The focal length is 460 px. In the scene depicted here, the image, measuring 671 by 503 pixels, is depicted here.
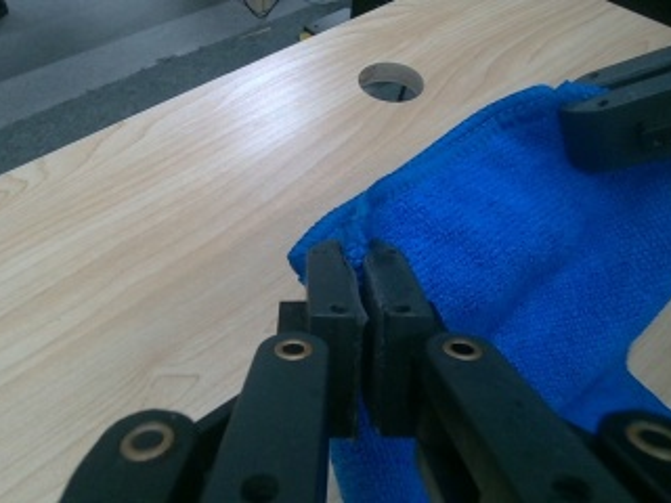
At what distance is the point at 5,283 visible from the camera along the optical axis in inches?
8.89

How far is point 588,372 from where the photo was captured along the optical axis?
0.135 meters

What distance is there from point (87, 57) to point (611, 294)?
153.8 cm

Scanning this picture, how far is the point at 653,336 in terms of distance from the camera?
0.237 m

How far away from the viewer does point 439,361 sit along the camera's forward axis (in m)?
0.069

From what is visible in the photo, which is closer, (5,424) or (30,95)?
(5,424)

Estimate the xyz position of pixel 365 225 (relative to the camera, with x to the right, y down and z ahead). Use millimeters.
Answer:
(7, -6, 114)

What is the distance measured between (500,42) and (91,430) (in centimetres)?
40.0

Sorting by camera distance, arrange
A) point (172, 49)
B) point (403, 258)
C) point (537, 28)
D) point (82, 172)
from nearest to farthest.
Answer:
1. point (403, 258)
2. point (82, 172)
3. point (537, 28)
4. point (172, 49)

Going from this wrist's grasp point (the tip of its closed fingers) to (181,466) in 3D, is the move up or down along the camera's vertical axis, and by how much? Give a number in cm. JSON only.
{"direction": "down", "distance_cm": 1.8}

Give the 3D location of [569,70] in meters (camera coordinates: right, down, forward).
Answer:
(0.183, -0.143, 0.368)

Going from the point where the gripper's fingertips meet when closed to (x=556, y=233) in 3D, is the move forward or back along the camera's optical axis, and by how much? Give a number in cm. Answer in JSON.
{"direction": "forward", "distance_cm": 2.8}

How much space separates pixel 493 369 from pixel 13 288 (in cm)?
24.7

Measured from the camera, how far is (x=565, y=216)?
0.144m

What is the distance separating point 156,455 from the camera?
0.054 metres

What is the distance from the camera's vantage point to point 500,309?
124 millimetres

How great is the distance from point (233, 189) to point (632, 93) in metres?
0.202

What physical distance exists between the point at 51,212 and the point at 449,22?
0.350 metres

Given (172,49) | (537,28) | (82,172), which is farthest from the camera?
(172,49)

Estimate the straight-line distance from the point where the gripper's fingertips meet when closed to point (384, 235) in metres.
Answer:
0.016

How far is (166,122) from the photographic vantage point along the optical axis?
0.305 m

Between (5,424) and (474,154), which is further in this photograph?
(5,424)

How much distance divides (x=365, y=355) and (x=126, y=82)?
1393 mm

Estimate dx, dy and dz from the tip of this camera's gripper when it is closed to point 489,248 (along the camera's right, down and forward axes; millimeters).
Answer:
(37, -8, 5)

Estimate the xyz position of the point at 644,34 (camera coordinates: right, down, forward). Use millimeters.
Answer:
(265, -187, 407)

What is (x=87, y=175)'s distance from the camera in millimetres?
273

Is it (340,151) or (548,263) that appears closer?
(548,263)
